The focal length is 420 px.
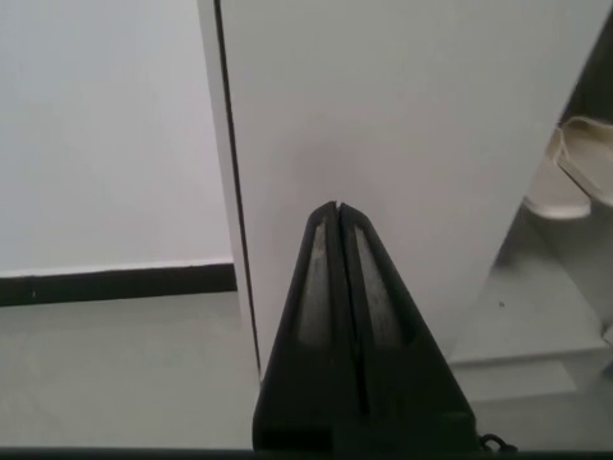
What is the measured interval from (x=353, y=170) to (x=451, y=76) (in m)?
0.087

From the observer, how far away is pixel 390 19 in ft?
0.779

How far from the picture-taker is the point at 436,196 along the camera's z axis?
0.329 m

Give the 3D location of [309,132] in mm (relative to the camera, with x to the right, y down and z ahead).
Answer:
(2, -63, 276)

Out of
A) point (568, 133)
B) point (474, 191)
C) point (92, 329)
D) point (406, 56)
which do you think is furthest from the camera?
point (92, 329)

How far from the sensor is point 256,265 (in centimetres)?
34.7

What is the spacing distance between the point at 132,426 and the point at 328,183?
0.509 metres

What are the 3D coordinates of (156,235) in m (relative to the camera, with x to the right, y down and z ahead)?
(-0.242, 0.010, 0.678)

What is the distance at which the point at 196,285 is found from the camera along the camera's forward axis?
0.748 meters

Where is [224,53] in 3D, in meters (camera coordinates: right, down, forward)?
(-0.046, -0.097, 0.233)

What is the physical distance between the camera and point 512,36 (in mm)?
254

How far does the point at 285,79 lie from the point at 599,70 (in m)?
0.523

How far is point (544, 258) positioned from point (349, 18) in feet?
1.895

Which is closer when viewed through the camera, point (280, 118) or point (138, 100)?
point (280, 118)

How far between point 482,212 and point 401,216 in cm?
7.0

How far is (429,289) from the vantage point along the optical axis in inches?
16.10

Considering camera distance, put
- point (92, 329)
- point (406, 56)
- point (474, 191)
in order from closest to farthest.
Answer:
point (406, 56) → point (474, 191) → point (92, 329)

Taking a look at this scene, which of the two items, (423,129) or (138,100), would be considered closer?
(423,129)

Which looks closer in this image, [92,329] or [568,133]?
[568,133]

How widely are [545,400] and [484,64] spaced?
0.583 meters

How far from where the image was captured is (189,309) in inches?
29.14

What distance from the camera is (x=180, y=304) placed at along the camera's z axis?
749 mm

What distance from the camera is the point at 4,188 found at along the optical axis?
594 millimetres
